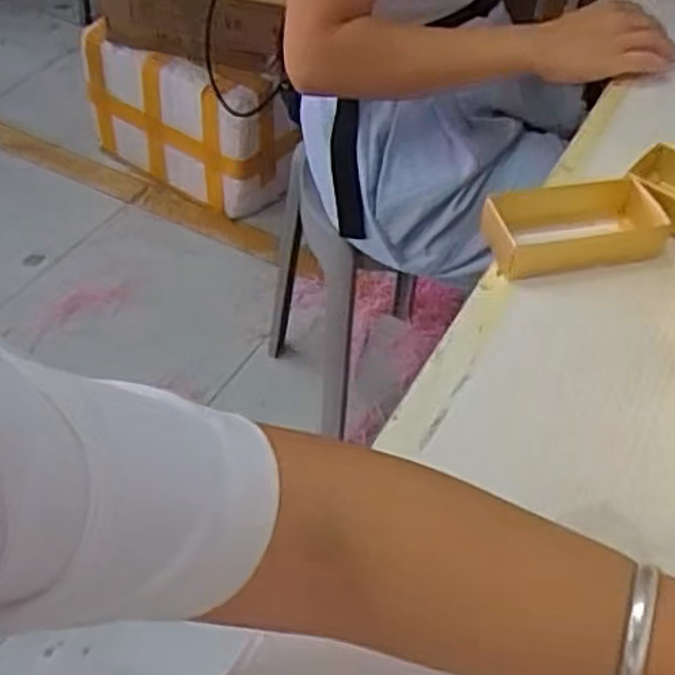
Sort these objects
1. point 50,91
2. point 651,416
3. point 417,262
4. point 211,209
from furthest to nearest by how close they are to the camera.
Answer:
point 50,91 > point 211,209 > point 417,262 > point 651,416

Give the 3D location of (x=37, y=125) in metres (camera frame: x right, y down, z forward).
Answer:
(-0.776, -0.548, 2.134)

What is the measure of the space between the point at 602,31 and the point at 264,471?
0.606 meters

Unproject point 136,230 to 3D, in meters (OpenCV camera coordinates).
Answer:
(-0.423, -0.226, 1.747)

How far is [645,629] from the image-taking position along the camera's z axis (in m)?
0.302

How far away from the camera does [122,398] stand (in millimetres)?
284

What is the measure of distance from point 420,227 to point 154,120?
0.934 m

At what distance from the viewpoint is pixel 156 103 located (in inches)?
65.52

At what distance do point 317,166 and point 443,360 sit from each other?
530 mm

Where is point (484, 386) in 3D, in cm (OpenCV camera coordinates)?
(8.9, 2.9, 51.0)

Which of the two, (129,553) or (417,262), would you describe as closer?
(129,553)

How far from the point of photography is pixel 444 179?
0.916 metres

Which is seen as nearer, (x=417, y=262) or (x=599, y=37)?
(x=599, y=37)

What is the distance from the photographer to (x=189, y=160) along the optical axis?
1681 mm

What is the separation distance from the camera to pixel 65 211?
5.875 ft

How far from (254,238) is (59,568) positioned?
1551 mm

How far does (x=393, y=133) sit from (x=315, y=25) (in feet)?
0.639

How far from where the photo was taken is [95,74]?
5.790ft

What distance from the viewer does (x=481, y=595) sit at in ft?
0.987

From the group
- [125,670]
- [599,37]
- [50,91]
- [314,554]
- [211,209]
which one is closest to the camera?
[314,554]

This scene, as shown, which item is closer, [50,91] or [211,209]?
[211,209]

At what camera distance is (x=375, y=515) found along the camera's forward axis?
11.86 inches

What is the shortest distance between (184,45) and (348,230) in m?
0.812
